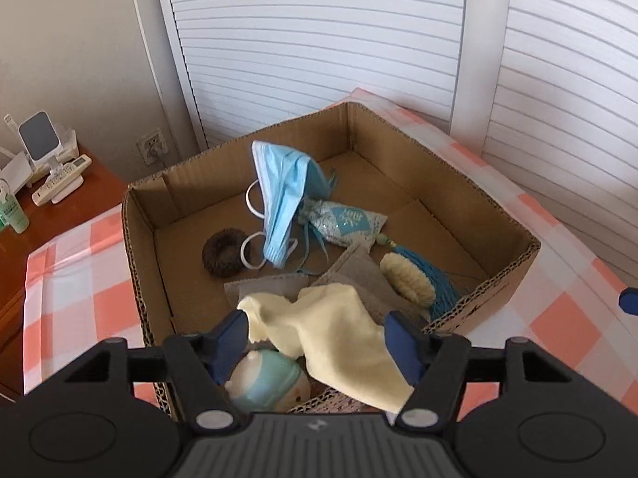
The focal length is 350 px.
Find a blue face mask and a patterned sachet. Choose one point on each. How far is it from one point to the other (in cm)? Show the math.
Blue face mask: pixel (284, 197), depth ≈ 25.9 cm
Patterned sachet: pixel (349, 222), depth ≈ 28.2 cm
Gap across the image ≈ 5.4 cm
Depth gap = 28.2 − 25.9 = 2.3 cm
Total distance = √(gap across the image² + depth gap²) = √(5.4² + 2.3²) = 5.9 cm
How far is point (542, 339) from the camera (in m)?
0.232
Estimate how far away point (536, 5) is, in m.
0.255
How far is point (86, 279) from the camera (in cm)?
30.9
